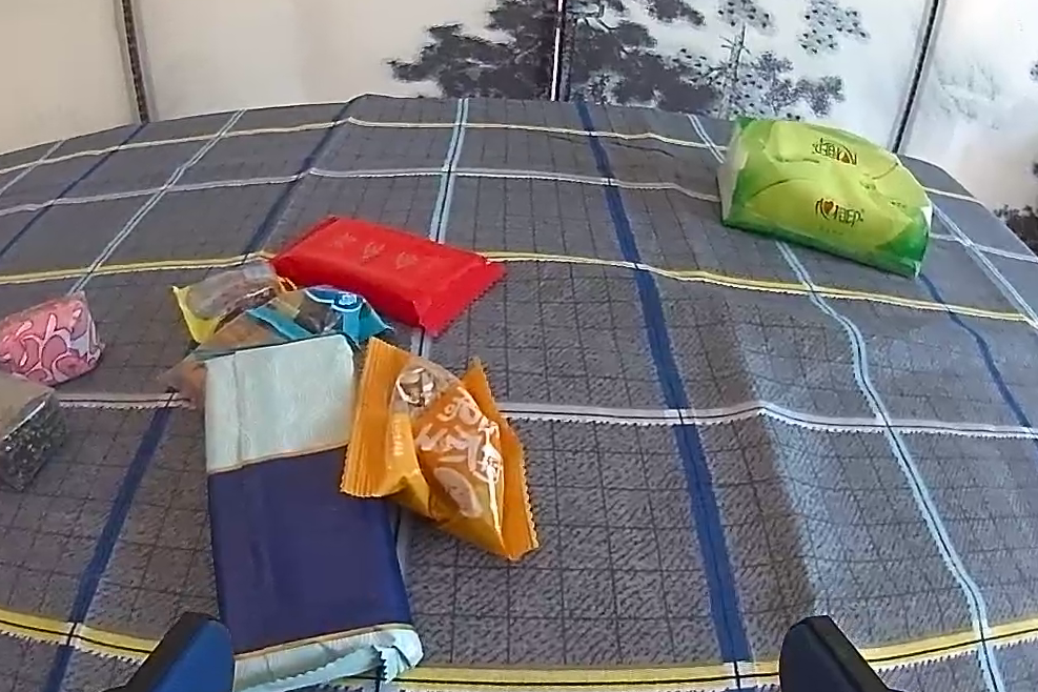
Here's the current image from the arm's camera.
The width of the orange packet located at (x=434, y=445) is 54 mm.
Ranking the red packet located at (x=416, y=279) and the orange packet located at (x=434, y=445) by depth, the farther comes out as the red packet.
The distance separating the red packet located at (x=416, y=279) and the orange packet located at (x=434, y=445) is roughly 123 mm.
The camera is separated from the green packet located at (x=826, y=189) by 334 mm.
